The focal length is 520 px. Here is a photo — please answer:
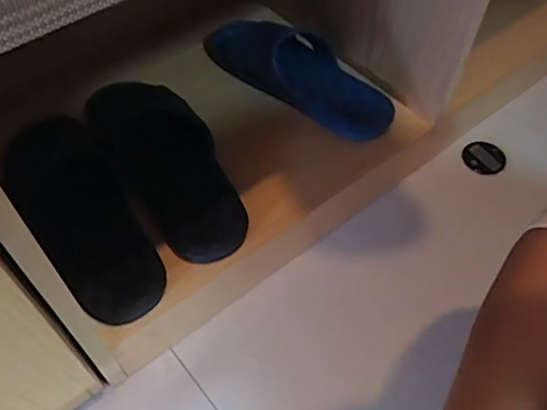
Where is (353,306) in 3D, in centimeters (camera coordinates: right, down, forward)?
(9.5, 12.1, 61.5)

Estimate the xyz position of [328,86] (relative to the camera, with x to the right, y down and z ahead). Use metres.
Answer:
(0.071, -0.152, 0.678)

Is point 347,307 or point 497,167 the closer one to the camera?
point 347,307

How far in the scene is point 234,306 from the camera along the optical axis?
0.603 meters

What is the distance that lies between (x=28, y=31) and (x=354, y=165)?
457 mm

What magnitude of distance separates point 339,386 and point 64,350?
0.289 m

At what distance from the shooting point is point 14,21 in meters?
0.230

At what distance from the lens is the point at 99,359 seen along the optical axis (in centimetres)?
48.1

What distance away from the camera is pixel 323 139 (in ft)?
2.140

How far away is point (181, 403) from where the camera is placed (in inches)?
20.98

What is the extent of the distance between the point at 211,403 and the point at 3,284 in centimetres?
28.9

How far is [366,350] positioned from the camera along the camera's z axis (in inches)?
22.90

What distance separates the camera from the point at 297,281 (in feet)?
2.051

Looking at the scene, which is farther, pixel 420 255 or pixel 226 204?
pixel 420 255

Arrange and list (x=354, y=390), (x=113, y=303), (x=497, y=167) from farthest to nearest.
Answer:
(x=497, y=167) > (x=354, y=390) > (x=113, y=303)

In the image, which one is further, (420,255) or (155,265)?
(420,255)

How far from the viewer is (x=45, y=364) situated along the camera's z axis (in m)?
0.405

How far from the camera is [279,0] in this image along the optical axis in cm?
71.3

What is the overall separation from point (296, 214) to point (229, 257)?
100mm

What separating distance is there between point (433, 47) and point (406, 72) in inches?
1.70

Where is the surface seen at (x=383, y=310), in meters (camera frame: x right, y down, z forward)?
(0.130, 0.125, 0.612)

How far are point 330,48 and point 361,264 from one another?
288 millimetres

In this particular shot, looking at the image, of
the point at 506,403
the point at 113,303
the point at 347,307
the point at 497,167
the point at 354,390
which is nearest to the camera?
the point at 506,403
